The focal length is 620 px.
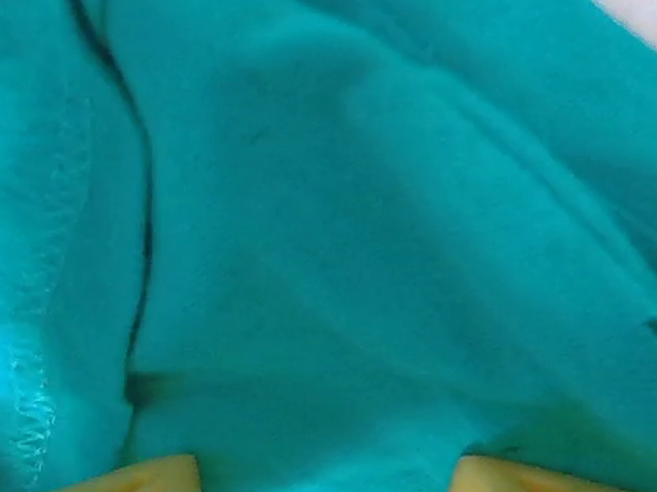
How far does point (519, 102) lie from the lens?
77mm

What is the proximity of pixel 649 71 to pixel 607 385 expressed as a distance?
0.039m

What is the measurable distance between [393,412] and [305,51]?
0.050m

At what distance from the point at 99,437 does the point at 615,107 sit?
8.5 cm

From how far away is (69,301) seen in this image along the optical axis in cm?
8.7

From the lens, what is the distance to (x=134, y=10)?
0.079 metres

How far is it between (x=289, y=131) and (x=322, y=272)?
0.019m

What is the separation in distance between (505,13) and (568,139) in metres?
0.017

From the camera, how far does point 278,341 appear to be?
0.086 metres

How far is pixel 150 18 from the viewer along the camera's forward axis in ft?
0.260

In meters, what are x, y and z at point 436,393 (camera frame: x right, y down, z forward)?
(0.015, 0.020, 0.085)

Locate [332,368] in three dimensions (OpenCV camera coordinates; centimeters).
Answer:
(0.1, 1.7, 8.6)

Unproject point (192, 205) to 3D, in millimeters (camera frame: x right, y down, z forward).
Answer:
(-18, -5, 83)

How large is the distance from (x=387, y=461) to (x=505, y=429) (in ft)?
0.057

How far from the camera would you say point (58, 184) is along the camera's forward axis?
0.085 metres

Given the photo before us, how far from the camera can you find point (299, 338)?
0.085 metres

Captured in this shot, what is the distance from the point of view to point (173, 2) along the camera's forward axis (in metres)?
0.078

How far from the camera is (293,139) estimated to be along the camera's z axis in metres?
0.079
